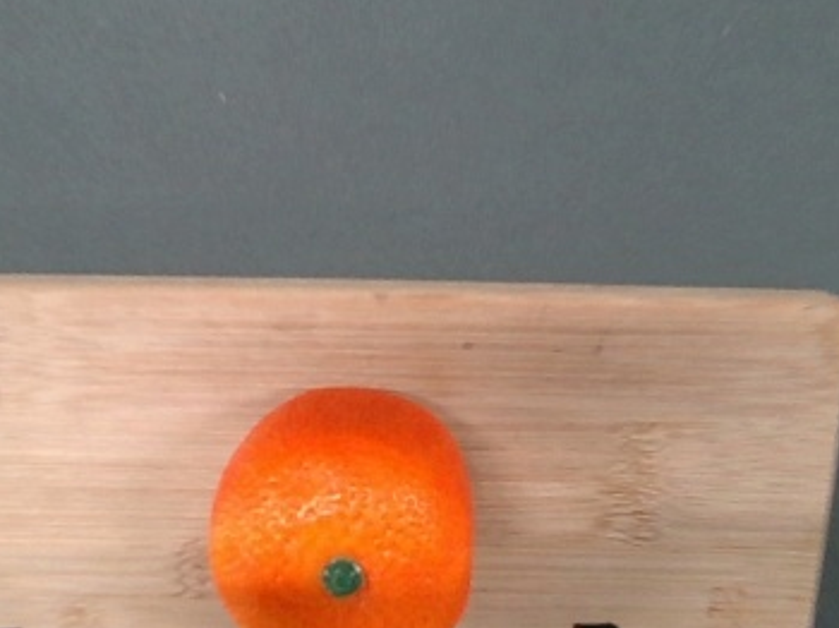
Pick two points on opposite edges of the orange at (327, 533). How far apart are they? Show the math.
Physical span ≈ 6.2 cm
Opposite edges: (209, 533), (473, 533)
Apparent span = 473 - 209 = 264 px
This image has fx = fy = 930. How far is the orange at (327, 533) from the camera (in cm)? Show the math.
Depth = focal length × physical span / apparent span = 930 × 6.2 / 264 = 21.8 cm
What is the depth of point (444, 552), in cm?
21.2
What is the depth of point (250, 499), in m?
0.212
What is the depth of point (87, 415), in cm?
25.9
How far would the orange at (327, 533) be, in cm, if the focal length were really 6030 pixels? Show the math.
Depth = focal length × physical span / apparent span = 6030 × 6.2 / 264 = 141.6 cm
